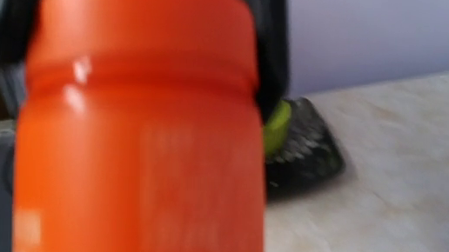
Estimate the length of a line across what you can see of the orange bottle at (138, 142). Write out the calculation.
Physical size ≈ 4.7 cm
Opposite edges: (17, 142), (261, 142)
Apparent size = 261 - 17 = 244 px
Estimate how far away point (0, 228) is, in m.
0.55
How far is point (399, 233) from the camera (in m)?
0.38
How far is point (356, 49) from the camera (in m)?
0.67
